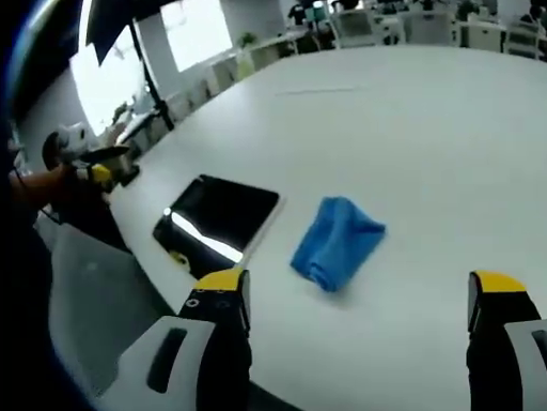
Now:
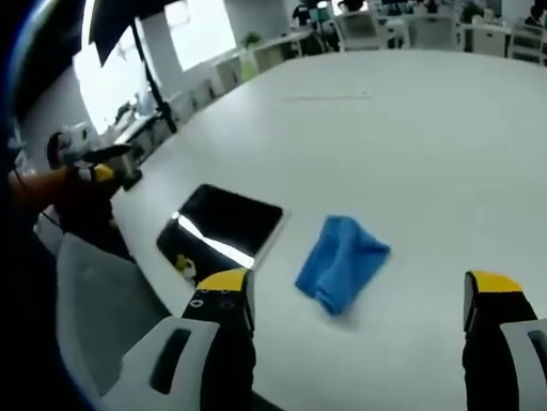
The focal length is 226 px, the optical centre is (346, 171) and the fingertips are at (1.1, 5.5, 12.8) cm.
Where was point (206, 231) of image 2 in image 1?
[202, 220]
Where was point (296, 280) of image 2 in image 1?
[291, 261]
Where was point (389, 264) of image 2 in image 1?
[385, 243]
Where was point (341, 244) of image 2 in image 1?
[336, 224]
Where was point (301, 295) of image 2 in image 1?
[296, 276]
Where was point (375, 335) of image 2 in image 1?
[372, 313]
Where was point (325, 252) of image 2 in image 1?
[320, 232]
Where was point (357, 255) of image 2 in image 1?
[352, 234]
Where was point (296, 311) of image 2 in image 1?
[291, 291]
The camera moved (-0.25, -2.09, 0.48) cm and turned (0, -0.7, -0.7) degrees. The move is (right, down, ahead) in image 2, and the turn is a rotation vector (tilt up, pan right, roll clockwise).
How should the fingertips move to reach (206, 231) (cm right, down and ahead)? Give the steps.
Same point in image 1: (202, 220)
Lens distortion: too large to triangulate
Estimated depth: about 27.8 cm
Right of the camera: about -20.5 cm
Down from the camera: about 8.9 cm
From the fingertips = (right, down, depth) - fingertips = (-20.5, 8.9, 27.8) - (1.1, 5.5, 12.8) = (-21.6, 3.4, 15.0) cm
If I closed now, would that point be between the fingertips? no
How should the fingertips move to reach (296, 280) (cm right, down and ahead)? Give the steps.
Same point in image 1: (291, 261)
Lens distortion: too large to triangulate
Estimated depth: about 20.7 cm
Right of the camera: about -5.1 cm
Down from the camera: about 11.2 cm
From the fingertips = (right, down, depth) - fingertips = (-5.1, 11.2, 20.7) - (1.1, 5.5, 12.8) = (-6.2, 5.7, 7.9) cm
If I closed now, would that point be between the fingertips? no
